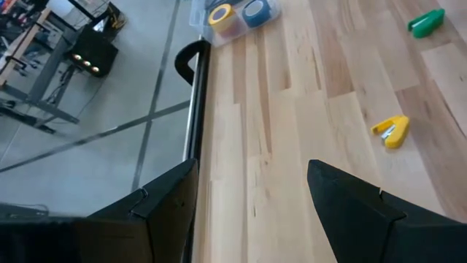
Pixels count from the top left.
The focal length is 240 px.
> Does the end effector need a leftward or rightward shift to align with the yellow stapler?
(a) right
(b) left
a
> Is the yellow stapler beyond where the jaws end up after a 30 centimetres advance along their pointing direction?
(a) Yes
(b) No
b
